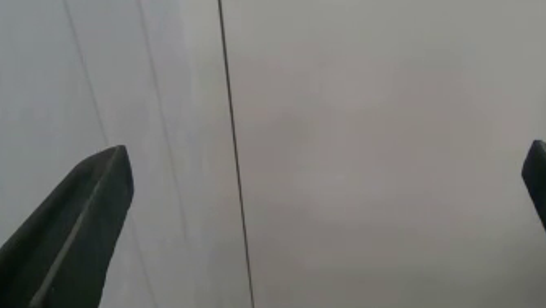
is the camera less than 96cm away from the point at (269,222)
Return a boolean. true
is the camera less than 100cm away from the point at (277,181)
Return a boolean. true
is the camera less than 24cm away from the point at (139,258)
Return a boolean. false
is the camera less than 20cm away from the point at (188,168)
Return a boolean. false
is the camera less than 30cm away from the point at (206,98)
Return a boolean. false
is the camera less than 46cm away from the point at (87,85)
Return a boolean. true
